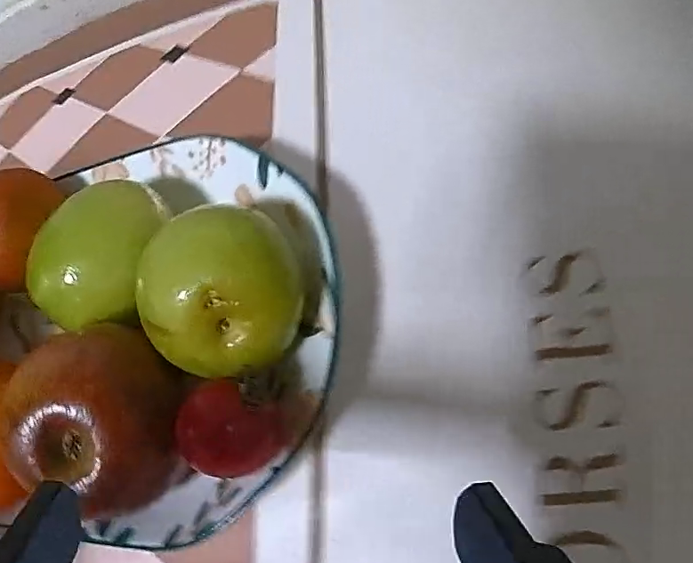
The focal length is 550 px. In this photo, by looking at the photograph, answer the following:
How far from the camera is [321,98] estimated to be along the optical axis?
0.755ft

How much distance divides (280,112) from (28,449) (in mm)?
171

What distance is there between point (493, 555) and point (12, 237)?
0.634 feet

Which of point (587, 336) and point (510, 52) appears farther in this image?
point (510, 52)

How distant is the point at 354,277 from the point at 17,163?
22.7cm

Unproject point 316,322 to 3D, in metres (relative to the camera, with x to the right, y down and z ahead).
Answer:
(-0.009, 0.012, 0.167)

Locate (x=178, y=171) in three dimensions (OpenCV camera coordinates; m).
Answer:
(-0.066, -0.045, 0.210)

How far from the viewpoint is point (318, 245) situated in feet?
0.565

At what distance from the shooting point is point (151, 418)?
5.55 inches

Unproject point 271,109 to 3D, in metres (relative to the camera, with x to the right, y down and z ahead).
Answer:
(-0.031, -0.077, 0.235)

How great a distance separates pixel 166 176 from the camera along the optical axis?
0.696 feet

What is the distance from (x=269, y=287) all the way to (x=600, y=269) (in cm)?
11.1

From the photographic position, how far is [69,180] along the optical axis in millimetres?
221

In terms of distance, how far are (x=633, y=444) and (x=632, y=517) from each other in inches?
0.90

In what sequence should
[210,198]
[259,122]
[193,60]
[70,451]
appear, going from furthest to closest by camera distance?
[193,60] > [259,122] > [210,198] > [70,451]

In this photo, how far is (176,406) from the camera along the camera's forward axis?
15.0 centimetres

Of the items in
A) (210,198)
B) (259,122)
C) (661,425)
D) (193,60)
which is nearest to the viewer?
(661,425)

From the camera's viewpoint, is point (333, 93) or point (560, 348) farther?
point (333, 93)

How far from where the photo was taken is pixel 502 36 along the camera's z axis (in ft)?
0.714

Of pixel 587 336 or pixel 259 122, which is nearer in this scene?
pixel 587 336

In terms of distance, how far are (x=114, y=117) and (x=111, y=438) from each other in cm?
19.8

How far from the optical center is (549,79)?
0.205 meters

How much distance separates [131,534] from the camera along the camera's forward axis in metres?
0.155
